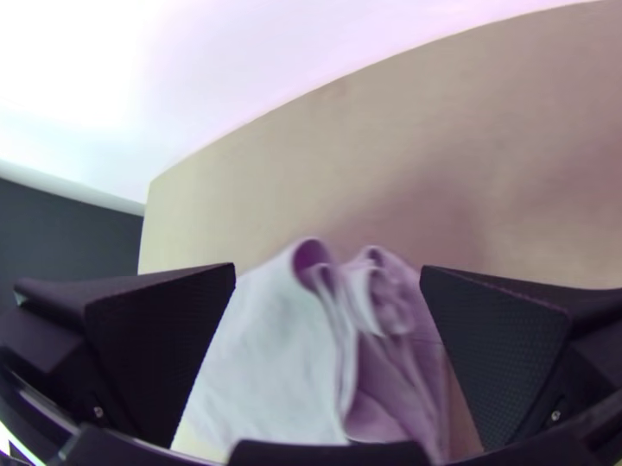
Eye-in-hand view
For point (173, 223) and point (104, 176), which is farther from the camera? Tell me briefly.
Point (104, 176) is further away.

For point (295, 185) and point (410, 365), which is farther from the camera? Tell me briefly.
Point (295, 185) is further away.

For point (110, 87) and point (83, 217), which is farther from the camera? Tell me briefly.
Point (83, 217) is further away.

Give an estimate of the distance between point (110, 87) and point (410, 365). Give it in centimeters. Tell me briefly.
Best guess: 40.8 cm.

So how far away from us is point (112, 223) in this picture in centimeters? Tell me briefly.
Estimated at 136.1 cm.

